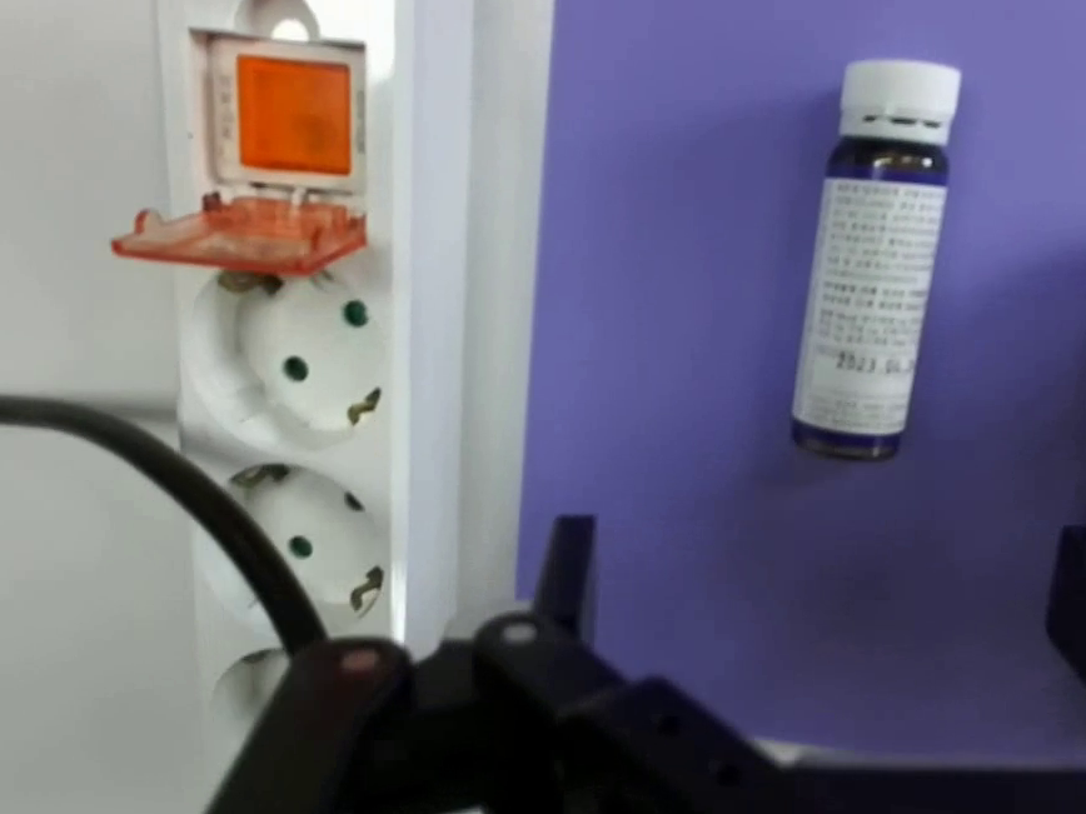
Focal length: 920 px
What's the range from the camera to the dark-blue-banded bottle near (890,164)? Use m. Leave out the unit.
0.18
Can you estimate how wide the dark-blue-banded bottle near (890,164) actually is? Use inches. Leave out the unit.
1
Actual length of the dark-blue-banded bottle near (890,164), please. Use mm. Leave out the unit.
77
